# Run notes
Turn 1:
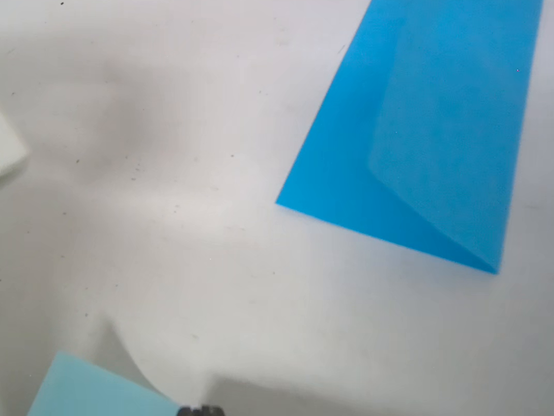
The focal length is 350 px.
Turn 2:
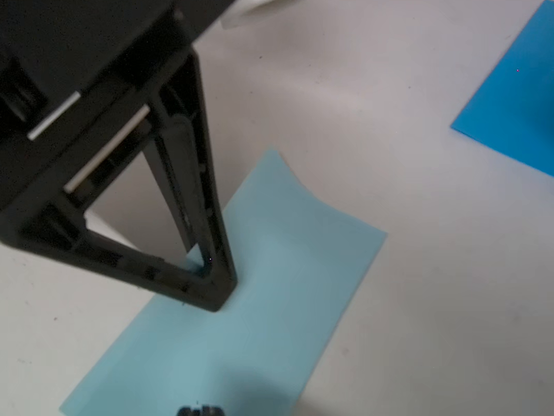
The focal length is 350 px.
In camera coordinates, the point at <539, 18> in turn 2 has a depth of 24.1 cm.
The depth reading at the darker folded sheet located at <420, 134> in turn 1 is 10.3 cm.
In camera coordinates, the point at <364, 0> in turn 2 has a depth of 24.9 cm.
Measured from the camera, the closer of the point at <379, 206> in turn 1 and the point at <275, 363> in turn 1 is the point at <275, 363> in turn 1.
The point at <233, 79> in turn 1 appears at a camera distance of 16.8 cm.
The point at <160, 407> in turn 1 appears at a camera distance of 9.8 cm.
